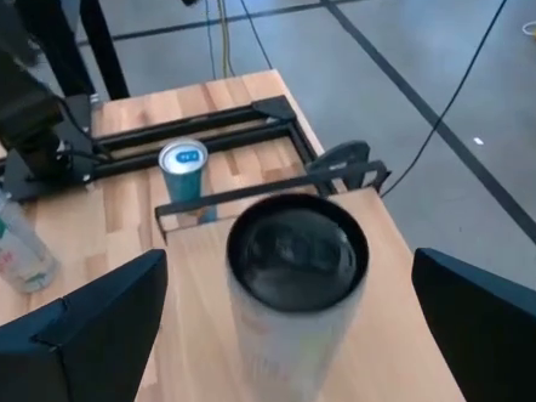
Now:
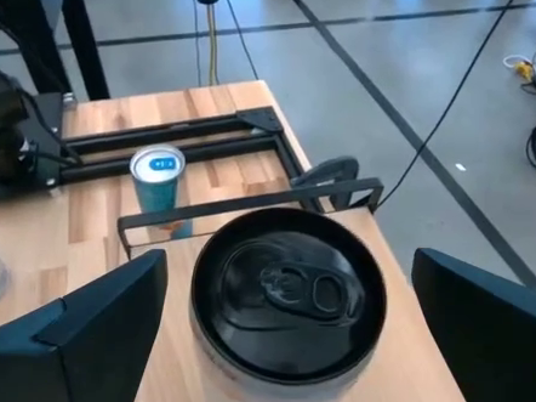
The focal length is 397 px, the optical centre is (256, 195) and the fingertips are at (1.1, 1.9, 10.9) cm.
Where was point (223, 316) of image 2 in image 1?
[253, 275]
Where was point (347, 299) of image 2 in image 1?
[344, 261]
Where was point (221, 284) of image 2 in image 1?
[247, 255]
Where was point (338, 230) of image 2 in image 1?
[338, 210]
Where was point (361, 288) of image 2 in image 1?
[354, 252]
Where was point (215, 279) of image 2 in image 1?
[245, 250]
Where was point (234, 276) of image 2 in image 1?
[257, 248]
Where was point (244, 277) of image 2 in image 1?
[264, 249]
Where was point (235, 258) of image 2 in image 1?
[257, 234]
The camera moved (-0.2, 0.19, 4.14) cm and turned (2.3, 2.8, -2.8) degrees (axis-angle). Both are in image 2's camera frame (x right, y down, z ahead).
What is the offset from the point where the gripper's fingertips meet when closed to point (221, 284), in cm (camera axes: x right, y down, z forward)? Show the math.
In image 1: (247, 255)
Lens distortion: small, but the shift is too small to rely on once the turn is undone
Depth ≈ 11.6 cm
Right of the camera = (x - centre x) * depth / focal length = (221 - 256) * 11.6 / 397 = -1.0 cm
Down from the camera = (y - centre y) * depth / focal length = (284 - 195) * 11.6 / 397 = 2.6 cm
From the fingertips = (right, down, depth) - fingertips = (-1.0, 2.6, 11.6) - (1.1, 1.9, 10.9) = (-2.1, 0.7, 0.7) cm
Between the fingers? maybe
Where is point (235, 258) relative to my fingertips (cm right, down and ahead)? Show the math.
In image 1: (257, 234)
Lens distortion: small
Without the rotation = (257, 234) rotated by (-2.3, -2.8, 2.8) degrees = (235, 250)
Shift in y = 250 - 258 = -8 px, too small to triangulate
Depth ≈ 12.2 cm
Right of the camera = (x - centre x) * depth / focal length = (235 - 256) * 12.2 / 397 = -0.6 cm
Down from the camera = (y - centre y) * depth / focal length = (258 - 195) * 12.2 / 397 = 1.9 cm
From the fingertips = (right, down, depth) - fingertips = (-0.6, 1.9, 12.2) - (1.1, 1.9, 10.9) = (-1.7, 0.0, 1.3) cm
Between the fingers? maybe
